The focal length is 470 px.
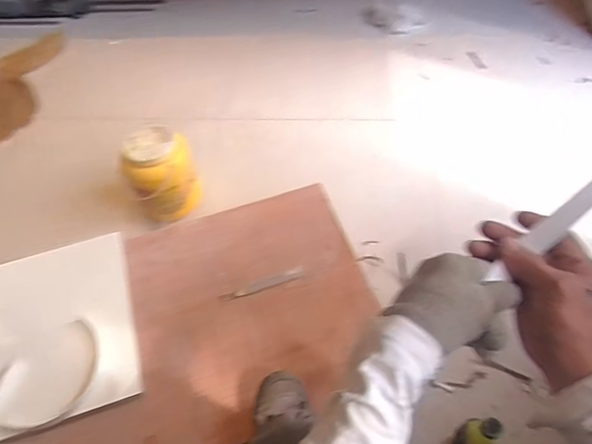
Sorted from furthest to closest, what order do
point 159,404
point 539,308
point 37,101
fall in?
point 37,101 → point 159,404 → point 539,308

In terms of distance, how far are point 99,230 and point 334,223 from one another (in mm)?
1056

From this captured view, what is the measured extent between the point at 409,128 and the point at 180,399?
102.8cm

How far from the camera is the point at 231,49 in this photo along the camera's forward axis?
64.13 inches

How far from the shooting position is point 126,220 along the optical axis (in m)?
1.725

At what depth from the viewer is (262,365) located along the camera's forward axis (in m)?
0.855

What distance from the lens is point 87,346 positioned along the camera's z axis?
83.4 cm

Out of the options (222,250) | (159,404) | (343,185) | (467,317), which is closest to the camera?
(467,317)

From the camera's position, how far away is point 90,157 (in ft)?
5.344

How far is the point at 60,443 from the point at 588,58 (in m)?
1.611

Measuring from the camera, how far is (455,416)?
0.913 meters

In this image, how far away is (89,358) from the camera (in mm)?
823

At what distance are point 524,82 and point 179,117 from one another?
112.4cm

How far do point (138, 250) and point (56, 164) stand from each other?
81.9 centimetres

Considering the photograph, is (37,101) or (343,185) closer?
(343,185)

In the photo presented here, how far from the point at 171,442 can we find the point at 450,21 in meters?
1.444

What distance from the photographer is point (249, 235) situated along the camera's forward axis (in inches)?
39.19

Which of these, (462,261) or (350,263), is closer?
(462,261)

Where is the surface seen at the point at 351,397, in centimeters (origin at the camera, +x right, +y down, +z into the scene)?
(4.0, 12.7, 33.4)

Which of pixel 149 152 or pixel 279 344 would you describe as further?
pixel 149 152

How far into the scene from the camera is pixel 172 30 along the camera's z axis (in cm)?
165.6

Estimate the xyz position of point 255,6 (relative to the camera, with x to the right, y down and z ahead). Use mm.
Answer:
(-141, -750, 1636)

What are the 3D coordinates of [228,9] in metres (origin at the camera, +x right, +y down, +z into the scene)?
(-0.237, -0.748, 1.653)
